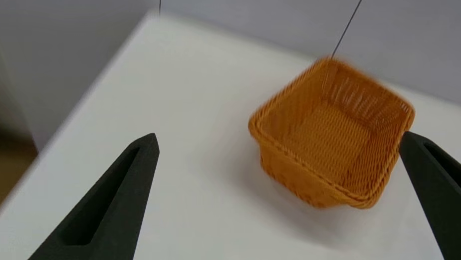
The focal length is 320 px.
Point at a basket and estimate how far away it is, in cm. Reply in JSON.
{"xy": [333, 131], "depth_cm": 59.8}
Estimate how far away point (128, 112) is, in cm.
48.7
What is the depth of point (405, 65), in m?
0.733
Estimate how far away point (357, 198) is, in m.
0.407
